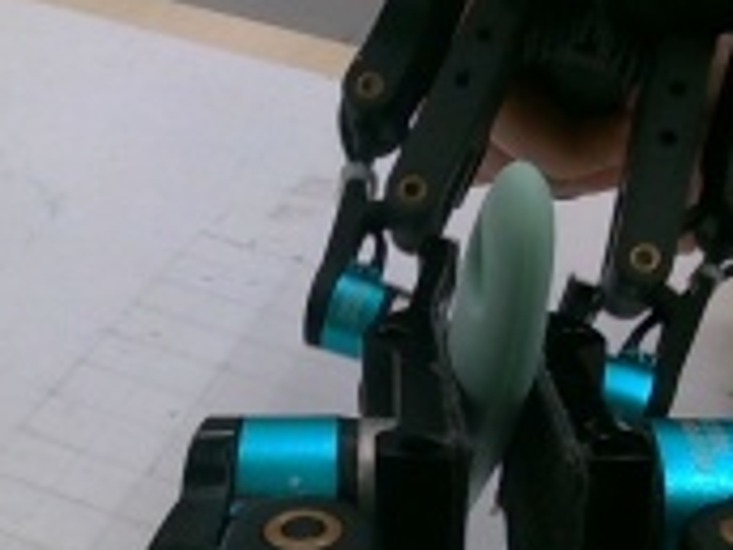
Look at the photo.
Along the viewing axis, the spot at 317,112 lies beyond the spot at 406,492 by 457 millimeters.
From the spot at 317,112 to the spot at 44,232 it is 187 millimeters.
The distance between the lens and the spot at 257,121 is 519 millimeters.
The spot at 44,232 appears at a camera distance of 405 millimeters.
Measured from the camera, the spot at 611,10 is 184 millimeters away.
